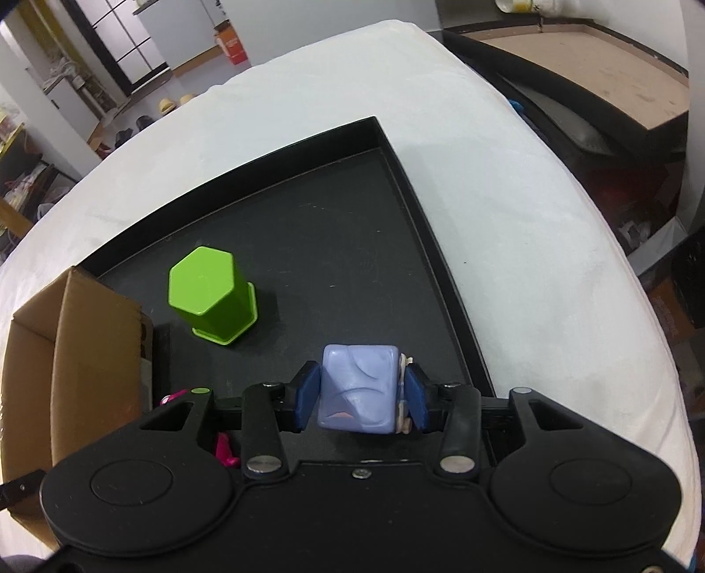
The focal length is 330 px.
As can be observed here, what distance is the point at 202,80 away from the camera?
1.671 meters

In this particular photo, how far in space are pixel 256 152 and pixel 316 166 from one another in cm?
10.1

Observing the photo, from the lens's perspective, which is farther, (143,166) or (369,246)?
(143,166)

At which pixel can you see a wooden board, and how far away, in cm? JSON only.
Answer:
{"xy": [595, 75], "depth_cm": 30.1}

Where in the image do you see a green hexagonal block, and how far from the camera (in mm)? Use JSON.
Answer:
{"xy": [211, 293], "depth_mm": 186}

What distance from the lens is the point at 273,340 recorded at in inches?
8.68

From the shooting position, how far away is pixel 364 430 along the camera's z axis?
126mm

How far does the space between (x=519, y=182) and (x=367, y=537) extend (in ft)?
0.840

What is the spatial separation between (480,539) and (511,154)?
0.278 meters

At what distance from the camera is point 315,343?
213 millimetres

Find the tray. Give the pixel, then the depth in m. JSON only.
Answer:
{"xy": [352, 247], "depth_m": 0.236}

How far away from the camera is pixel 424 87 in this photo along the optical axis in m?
0.313

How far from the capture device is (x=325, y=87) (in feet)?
1.172

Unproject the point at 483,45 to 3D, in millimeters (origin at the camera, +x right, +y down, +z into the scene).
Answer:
(162, -326, 321)

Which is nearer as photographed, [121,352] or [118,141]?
[121,352]

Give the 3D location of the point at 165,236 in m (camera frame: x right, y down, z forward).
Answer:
(-0.203, -0.058, 0.294)

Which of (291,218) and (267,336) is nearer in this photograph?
(267,336)

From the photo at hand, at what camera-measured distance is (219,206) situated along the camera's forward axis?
0.285m

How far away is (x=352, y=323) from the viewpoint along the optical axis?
0.699ft

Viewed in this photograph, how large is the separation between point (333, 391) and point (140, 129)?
2.195 m

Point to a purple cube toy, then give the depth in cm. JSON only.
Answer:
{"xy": [357, 388], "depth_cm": 12.9}
